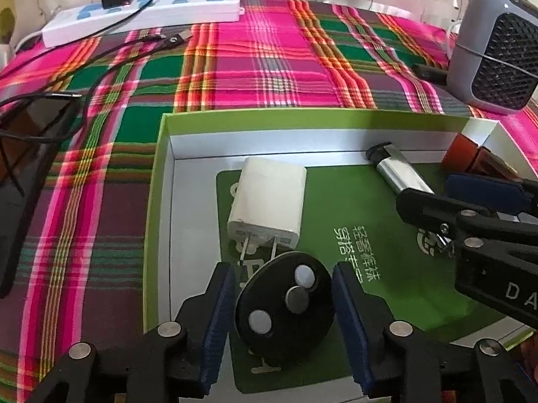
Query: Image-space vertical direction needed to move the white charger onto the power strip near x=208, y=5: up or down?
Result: up
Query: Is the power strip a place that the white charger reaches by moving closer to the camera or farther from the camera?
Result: farther
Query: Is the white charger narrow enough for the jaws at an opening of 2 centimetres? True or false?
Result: False
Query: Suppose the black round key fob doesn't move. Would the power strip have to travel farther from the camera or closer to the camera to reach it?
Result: closer
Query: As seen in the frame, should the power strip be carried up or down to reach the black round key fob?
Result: down
